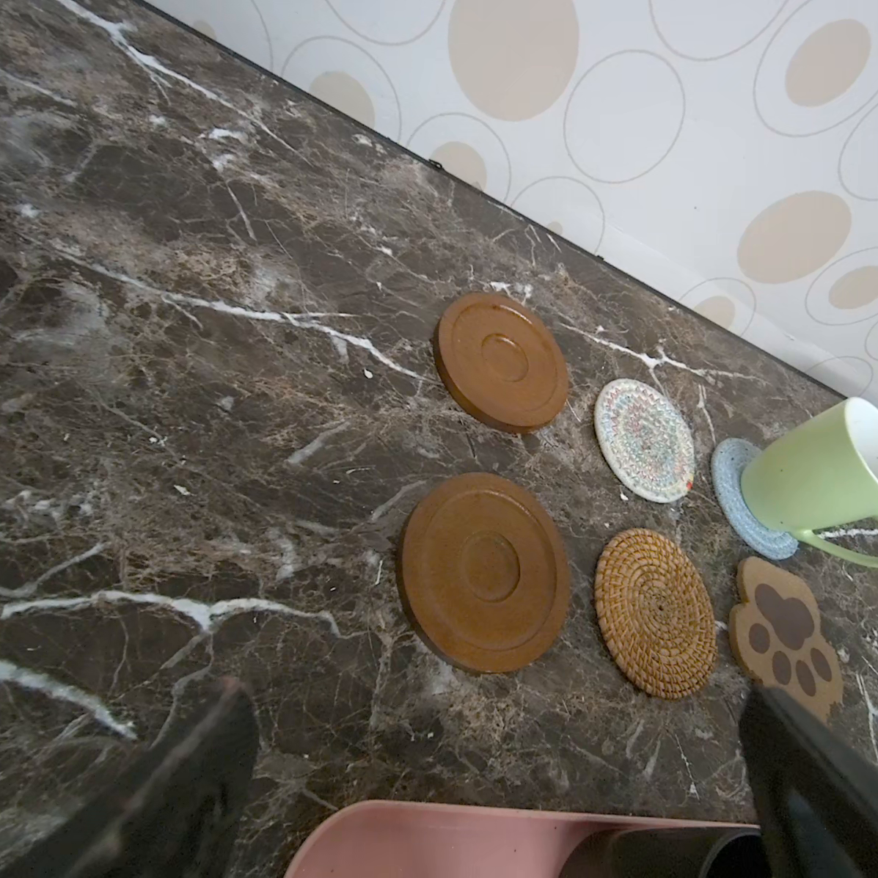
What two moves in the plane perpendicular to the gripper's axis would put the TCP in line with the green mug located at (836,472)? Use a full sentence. To center the green mug located at (836,472) on the tool axis, the gripper moves 25.2 centimetres right and 9.7 centimetres down.
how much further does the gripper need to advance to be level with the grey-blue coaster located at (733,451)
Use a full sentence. Ignoring sideways offset, the grey-blue coaster located at (733,451) is ahead of the fingertips along the gripper's axis by 34.5 centimetres.
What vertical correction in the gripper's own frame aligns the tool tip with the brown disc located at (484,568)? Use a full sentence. The gripper's vertical error to the brown disc located at (484,568), expressed in its own frame, is 10.8 centimetres down.
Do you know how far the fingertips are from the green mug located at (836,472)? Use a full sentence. The distance from the fingertips to the green mug located at (836,472) is 36.8 centimetres.
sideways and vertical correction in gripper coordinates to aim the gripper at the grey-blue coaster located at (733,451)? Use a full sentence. The sideways and vertical offset from the gripper's axis to the grey-blue coaster located at (733,451) is 22.4 centimetres right and 13.0 centimetres down.
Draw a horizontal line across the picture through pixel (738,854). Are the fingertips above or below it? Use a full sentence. The fingertips appear above pixel (738,854) in the picture.
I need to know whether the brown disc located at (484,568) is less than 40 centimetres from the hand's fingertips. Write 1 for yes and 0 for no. 1
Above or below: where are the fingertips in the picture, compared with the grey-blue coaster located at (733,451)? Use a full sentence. The fingertips appear below the grey-blue coaster located at (733,451) in the picture.
